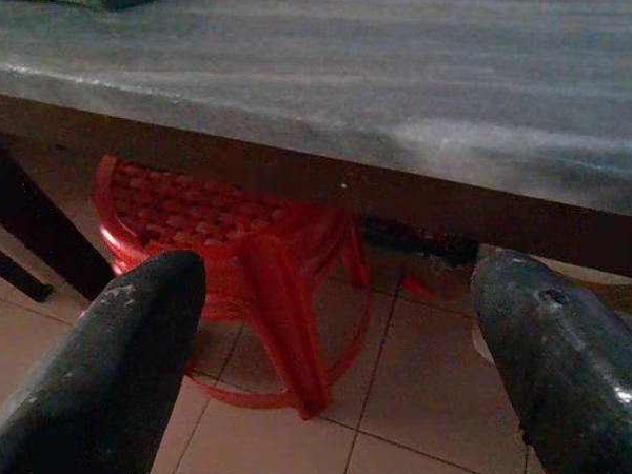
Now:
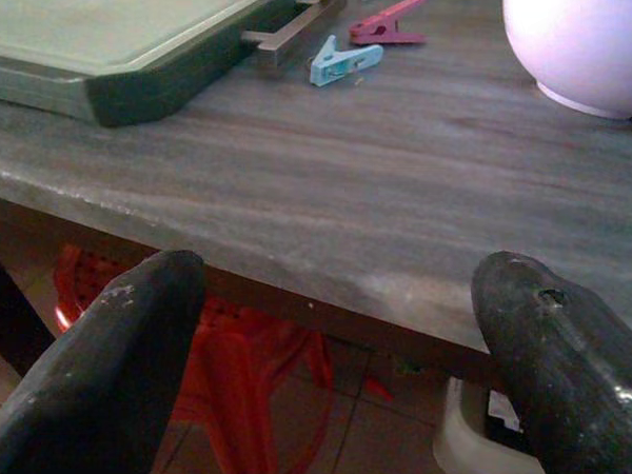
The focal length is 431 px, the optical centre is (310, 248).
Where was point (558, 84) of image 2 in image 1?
out of view
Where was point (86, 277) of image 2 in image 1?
[124, 195]
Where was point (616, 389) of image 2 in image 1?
on the gripper
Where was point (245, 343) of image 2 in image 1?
[283, 243]
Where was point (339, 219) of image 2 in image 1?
[366, 74]
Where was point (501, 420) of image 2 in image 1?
hidden
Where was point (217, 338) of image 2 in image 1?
[255, 240]
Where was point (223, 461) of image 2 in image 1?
[275, 356]
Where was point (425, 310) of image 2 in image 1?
[462, 154]
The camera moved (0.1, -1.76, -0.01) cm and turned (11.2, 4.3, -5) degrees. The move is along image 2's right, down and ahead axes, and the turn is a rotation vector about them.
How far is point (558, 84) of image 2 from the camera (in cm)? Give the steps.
In image 1: out of view, so can't triangulate
Estimated depth: about 21.1 cm
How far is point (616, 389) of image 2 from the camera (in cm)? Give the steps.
In image 1: it moves with the camera, so can't triangulate
Estimated depth: about 5.8 cm
